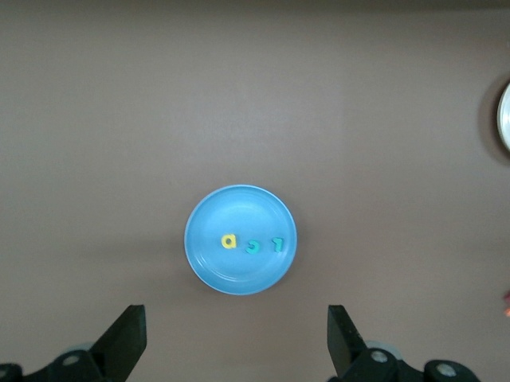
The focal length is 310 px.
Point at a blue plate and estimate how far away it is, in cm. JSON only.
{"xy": [241, 234], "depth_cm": 56.5}
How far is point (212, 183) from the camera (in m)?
0.56
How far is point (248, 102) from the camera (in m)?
0.56
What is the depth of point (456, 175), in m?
0.61
